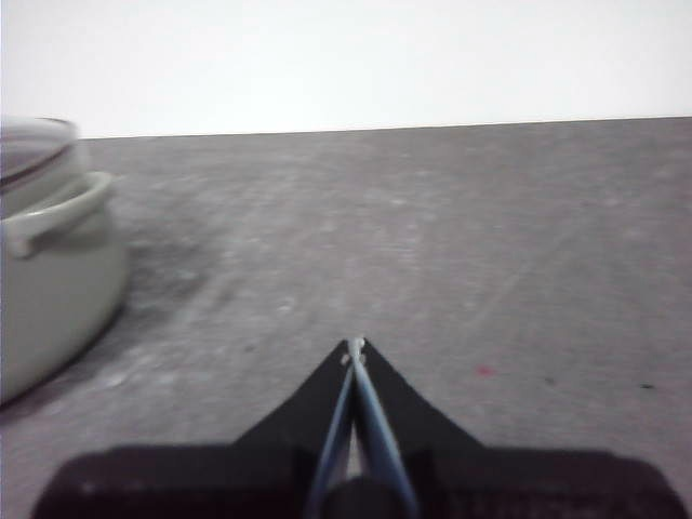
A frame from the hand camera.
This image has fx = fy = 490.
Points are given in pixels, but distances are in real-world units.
From the spot at [249, 336], how far is the spot at [147, 264]? Roughly is fine. Don't use digits.
seven inches

If you stretched a string from the spot at [158, 393] straight to the spot at [145, 35], how long would it be? Roughly is fine. Don't use digits.
twenty-seven inches

Depth to the spot at [249, 336], please. Roughly is fine. Don't use digits.
fourteen inches

